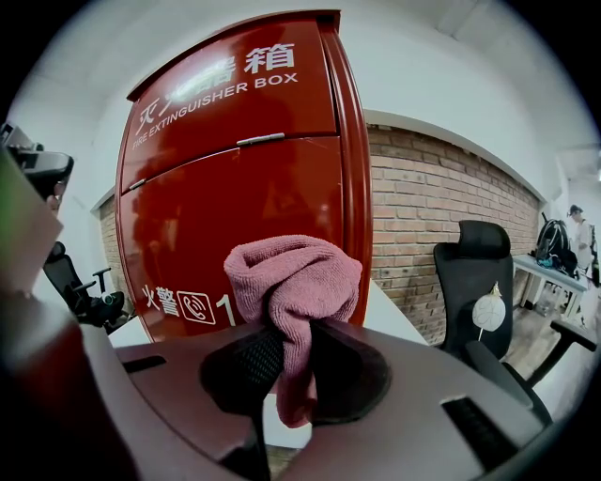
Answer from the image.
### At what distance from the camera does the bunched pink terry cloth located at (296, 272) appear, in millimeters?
89 mm.

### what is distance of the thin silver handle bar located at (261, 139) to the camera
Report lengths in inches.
4 in.

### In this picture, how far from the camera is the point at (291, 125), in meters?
0.09 m.

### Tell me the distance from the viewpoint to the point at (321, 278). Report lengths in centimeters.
8 cm.

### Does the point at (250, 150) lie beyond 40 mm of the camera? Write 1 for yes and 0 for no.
1

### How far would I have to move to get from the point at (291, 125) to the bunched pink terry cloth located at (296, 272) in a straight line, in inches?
4 in.

